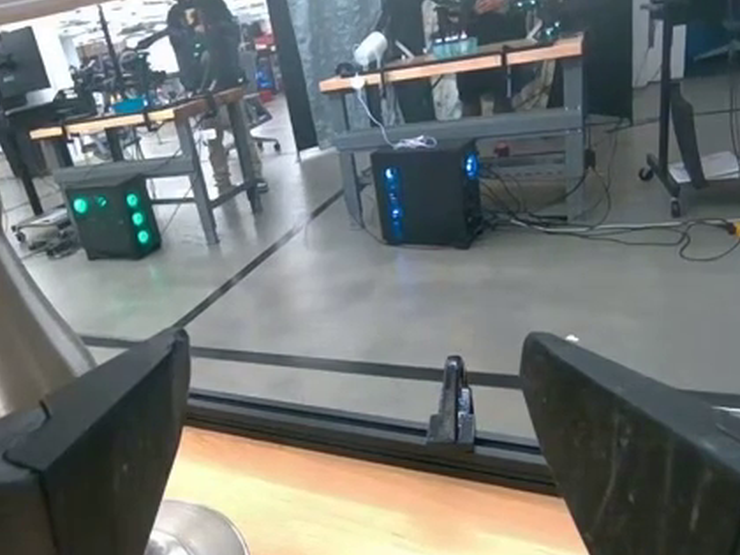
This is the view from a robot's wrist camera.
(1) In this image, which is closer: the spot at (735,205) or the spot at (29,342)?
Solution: Measured from the camera, the closer of the spot at (735,205) and the spot at (29,342) is the spot at (29,342).
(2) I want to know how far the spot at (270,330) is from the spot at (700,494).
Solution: The spot at (270,330) and the spot at (700,494) are 6.2 feet apart.
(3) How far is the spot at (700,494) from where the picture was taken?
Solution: The distance between the lens and the spot at (700,494) is 0.2 feet.
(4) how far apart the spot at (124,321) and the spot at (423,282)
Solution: A string stretched from the spot at (124,321) to the spot at (423,282) would measure 3.7 feet.
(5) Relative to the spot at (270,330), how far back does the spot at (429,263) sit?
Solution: With the spot at (270,330) set to zero depth, the spot at (429,263) sits at 1.2 feet.
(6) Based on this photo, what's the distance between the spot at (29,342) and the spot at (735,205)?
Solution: The Euclidean distance from the spot at (29,342) to the spot at (735,205) measures 8.9 feet.
